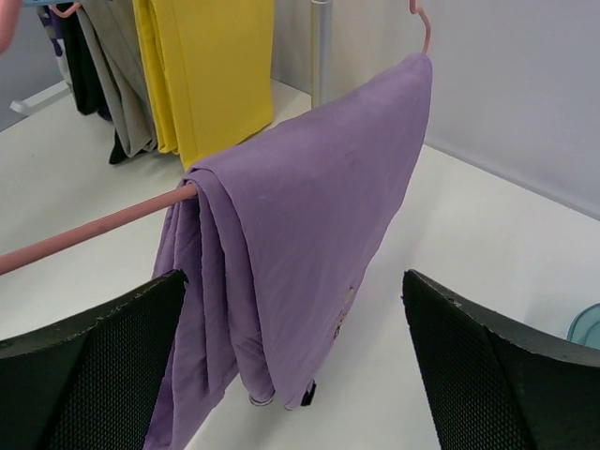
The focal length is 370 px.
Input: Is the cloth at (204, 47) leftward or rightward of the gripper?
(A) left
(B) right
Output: A
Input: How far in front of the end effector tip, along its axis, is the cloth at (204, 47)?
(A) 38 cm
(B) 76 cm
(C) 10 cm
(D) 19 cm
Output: A
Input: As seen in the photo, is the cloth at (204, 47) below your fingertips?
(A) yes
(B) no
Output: B
